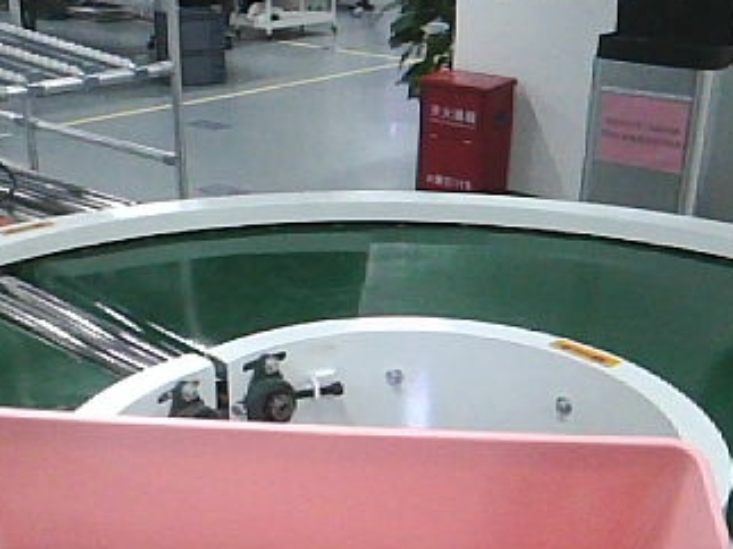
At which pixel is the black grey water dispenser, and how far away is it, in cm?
(681, 98), 324.6 cm
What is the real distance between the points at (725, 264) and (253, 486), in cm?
129.4
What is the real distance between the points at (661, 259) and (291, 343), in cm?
68.0
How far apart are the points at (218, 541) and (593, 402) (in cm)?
75.3
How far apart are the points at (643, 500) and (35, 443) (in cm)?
25.9
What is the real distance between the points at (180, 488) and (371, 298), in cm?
104.3
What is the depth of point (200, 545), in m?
0.517
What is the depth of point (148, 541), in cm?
51.4
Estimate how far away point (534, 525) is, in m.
0.499
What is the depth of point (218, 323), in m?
1.419
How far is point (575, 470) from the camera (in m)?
0.471
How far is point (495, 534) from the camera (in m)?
0.505
